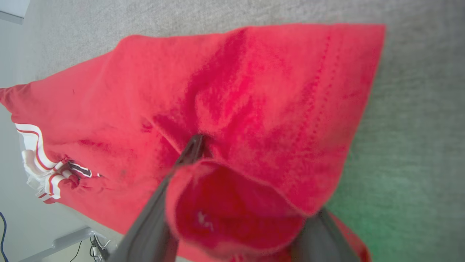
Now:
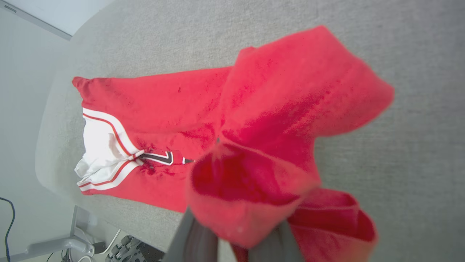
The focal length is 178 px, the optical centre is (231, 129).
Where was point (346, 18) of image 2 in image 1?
out of view
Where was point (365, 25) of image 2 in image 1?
out of view
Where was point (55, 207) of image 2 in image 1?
hidden
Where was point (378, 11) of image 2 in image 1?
out of view
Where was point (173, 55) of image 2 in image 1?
[102, 17]
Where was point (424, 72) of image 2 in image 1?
out of view
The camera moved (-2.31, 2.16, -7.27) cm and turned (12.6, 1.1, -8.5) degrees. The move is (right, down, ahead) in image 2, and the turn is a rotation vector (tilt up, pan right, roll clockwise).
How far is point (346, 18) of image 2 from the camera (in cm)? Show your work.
Same point in image 1: out of view, so can't triangulate
Depth: about 14.7 cm
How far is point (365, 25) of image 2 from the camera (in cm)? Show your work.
Same point in image 1: out of view, so can't triangulate
Depth: about 13.9 cm
